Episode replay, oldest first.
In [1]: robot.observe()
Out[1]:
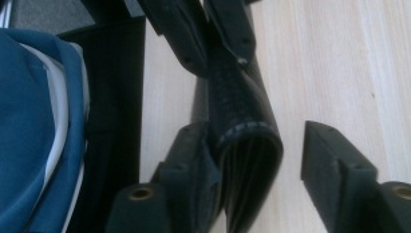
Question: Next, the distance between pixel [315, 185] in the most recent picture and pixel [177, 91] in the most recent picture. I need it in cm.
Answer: 17.8 centimeters

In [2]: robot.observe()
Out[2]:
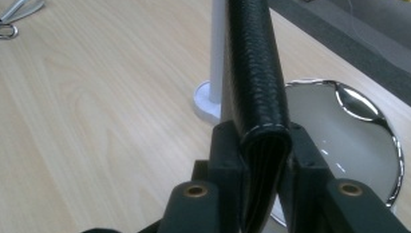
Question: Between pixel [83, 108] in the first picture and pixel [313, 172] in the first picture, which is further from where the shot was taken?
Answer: pixel [83, 108] in the first picture

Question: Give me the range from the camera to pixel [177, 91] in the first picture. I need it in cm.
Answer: 25.2 centimeters

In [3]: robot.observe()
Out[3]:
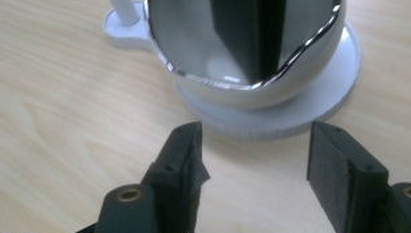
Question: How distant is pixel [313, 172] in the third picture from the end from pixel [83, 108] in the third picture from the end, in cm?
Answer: 25.2 centimeters

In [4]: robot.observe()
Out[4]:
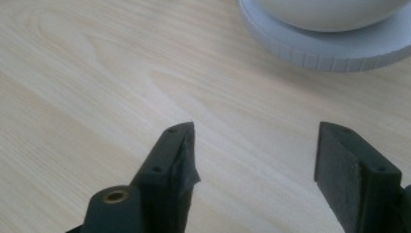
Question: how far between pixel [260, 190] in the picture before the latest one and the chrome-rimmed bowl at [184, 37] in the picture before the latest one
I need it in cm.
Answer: 13.4 centimeters

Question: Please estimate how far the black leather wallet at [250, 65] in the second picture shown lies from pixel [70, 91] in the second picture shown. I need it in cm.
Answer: 33.1 centimeters

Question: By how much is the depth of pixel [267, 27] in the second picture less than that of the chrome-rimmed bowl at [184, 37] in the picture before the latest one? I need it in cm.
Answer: 11.9 centimeters

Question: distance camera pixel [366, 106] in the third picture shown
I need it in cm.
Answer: 23.1 centimeters

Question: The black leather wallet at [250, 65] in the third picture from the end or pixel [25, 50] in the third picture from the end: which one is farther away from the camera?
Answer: pixel [25, 50] in the third picture from the end

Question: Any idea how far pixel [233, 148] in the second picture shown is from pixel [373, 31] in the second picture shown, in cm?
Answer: 184.2 centimeters

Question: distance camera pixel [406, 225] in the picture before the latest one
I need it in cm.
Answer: 5.6 centimeters

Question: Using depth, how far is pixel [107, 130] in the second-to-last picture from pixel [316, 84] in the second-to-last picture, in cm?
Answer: 18.2 centimeters

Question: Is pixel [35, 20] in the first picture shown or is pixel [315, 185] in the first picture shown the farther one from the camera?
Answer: pixel [35, 20] in the first picture shown

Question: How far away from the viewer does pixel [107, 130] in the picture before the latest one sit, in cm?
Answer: 26.1 centimeters

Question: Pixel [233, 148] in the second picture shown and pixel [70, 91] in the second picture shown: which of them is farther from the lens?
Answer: pixel [70, 91] in the second picture shown

